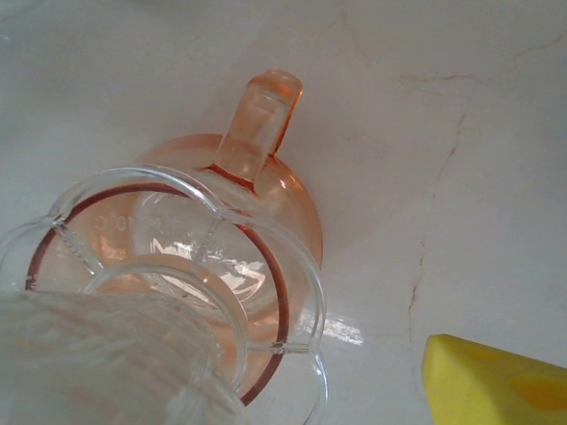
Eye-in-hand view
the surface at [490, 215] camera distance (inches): 7.4
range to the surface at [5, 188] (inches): 7.4
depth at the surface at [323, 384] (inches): 8.1
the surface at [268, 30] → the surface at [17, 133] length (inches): 5.1
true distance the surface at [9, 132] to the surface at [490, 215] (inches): 9.4
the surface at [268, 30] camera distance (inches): 6.9
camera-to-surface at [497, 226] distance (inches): 7.4
